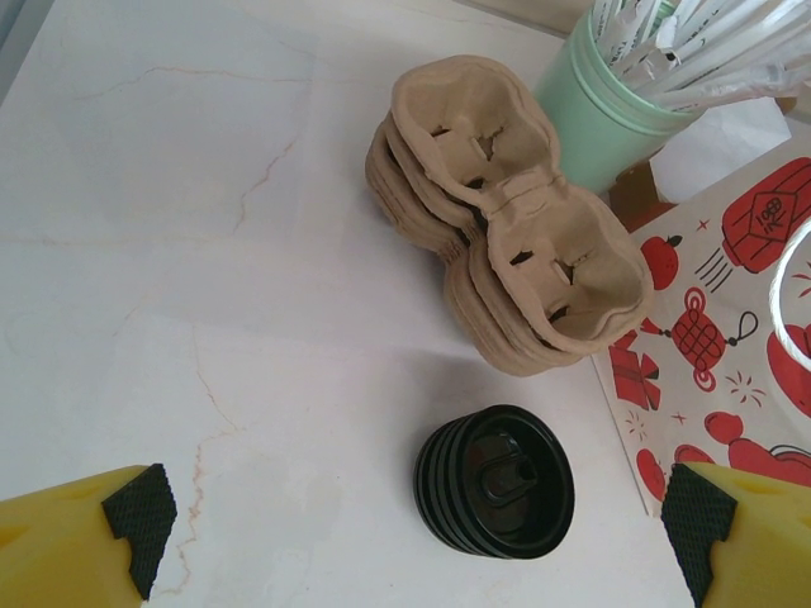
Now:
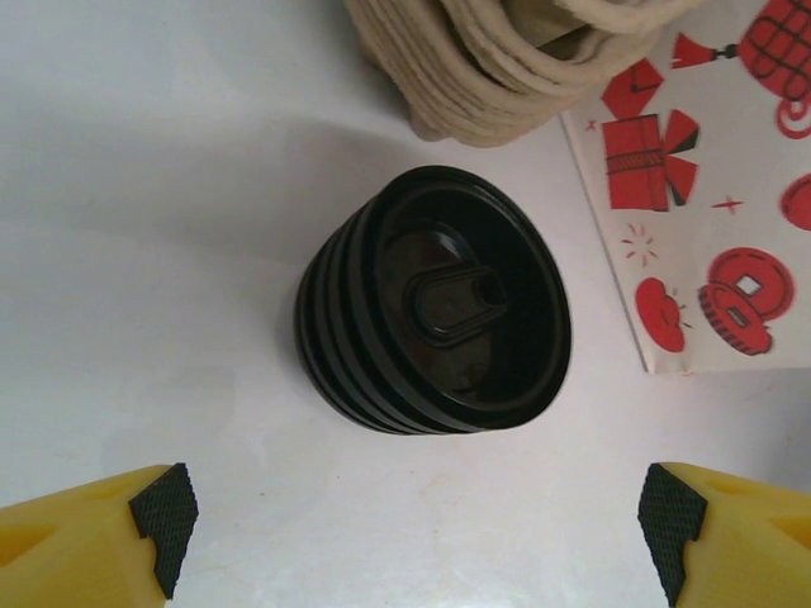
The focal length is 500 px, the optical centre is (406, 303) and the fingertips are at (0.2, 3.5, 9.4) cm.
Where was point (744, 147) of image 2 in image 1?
[682, 387]
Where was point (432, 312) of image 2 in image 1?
[491, 485]
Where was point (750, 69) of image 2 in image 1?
[678, 347]
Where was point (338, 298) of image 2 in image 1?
[442, 469]
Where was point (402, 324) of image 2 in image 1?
[474, 491]
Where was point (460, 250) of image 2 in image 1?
[512, 446]
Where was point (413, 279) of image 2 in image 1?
[483, 464]
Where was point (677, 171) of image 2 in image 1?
[650, 389]
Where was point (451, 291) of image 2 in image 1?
[504, 472]
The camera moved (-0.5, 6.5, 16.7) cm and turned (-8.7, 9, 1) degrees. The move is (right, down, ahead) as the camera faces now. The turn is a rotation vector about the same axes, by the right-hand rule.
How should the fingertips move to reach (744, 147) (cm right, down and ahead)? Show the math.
Same point in image 1: (682, 387)
Lens distortion: small
Corrected for the turn = (682, 387) rotated by (8.7, -9, -1) degrees = (585, 303)
Parallax in x = 585 - 744 = -159 px
Pixels from centre = 585 - 406 = 179 px
Depth = (focal length * move right - pixels from centre * move ahead) / parallax = (500 * (-0.5) - 179 * 16.7) / (-159) = (-250 - 2989.3) / (-159) = -3239.3 / (-159) = 20.4 cm
Right of the camera ≈ 14.0 cm
Down from the camera ≈ -6.4 cm
Offset = (right, down, depth) - fingertips = (14.0, -6.4, 20.4) - (0.2, 3.5, 9.4) = (13.8, -9.9, 11.0) cm
Between the fingers? no
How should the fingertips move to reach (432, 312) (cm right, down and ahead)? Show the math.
Same point in image 1: (491, 485)
Lens distortion: small
Corrected for the turn = (491, 485) rotated by (8.7, -9, -1) degrees = (412, 400)
Parallax in y = 400 - 312 = 88 px
Pixels from centre = 400 - 303 = 97 px
Depth = (focal length * move down - pixels from centre * move ahead) / parallax = (500 * 6.5 - 97 * 16.7) / 88 = (3250 - 1619.9) / 88 = 1630.1 / 88 = 18.5 cm
Right of the camera = (x - centre x) * depth / focal length = (432 - 406) * 18.5 / 500 = 1.0 cm
Down from the camera = (y - centre y) * depth / focal length = (312 - 303) * 18.5 / 500 = 0.3 cm
Offset = (right, down, depth) - fingertips = (1.0, 0.3, 18.5) - (0.2, 3.5, 9.4) = (0.8, -3.2, 9.1) cm
Between the fingers? no
